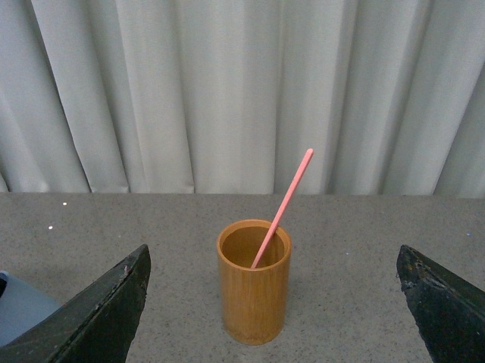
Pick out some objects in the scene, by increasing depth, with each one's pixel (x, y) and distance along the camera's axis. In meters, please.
orange-brown cup: [254, 300]; 0.313 m
pink straw: [309, 153]; 0.320 m
white curtain: [159, 96]; 0.524 m

